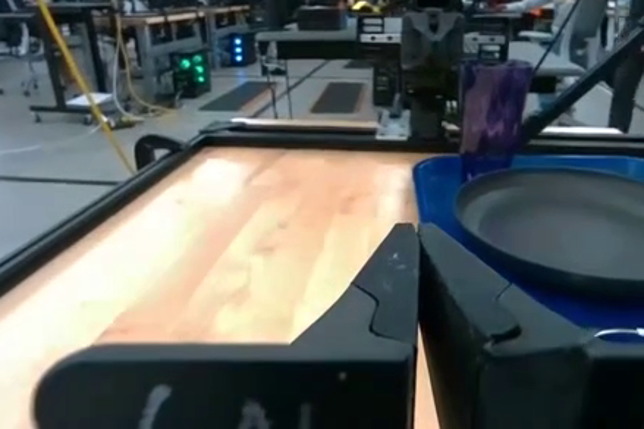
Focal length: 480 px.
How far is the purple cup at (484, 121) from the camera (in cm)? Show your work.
Actual size: about 7.0 cm
Opposite edges: (463, 121), (522, 122)
Size in the image = sqrt((522 - 463)^2 + (122 - 121)^2) = 59 px
Distance from the camera = focal length * actual size / size in the image = 480 * 7.0 / 59 = 56.9 cm
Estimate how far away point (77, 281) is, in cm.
41.9
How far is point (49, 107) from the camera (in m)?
4.316
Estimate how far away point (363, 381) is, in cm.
3.5
